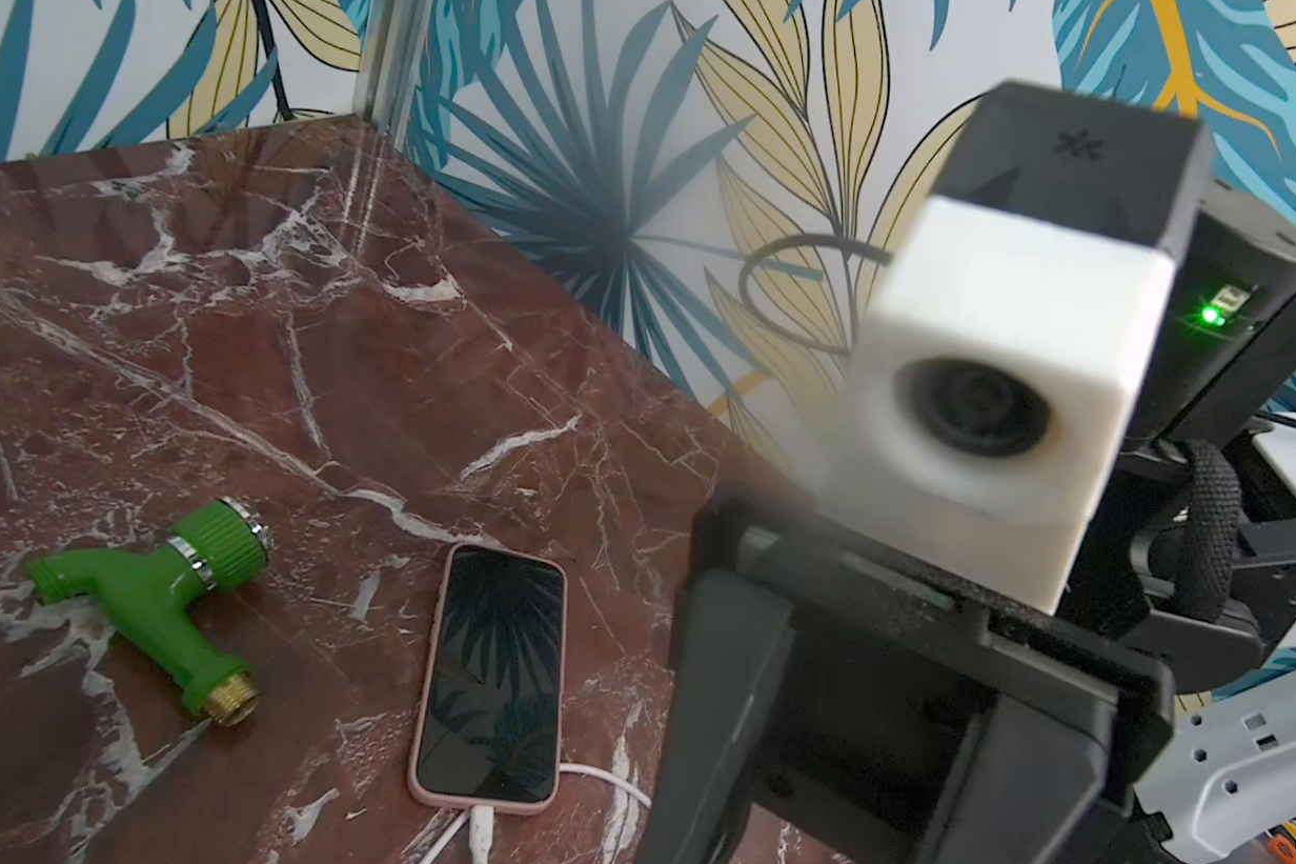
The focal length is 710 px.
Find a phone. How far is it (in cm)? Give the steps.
Position in the image: (489, 692)
Edge pixels: (479, 807), (505, 550)
Apparent size = sqrt((505 - 479)**2 + (807 - 550)**2) = 258 px
Actual size ~ 15.0 cm
Distance = focal length * actual size / apparent size = 710 * 15.0 / 258 = 41.3 cm
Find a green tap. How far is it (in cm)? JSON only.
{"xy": [163, 601], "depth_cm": 31.7}
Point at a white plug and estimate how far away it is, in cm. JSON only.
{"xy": [481, 827], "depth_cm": 34.2}
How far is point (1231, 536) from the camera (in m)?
0.200
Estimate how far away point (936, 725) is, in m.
0.140
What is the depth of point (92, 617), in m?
0.320
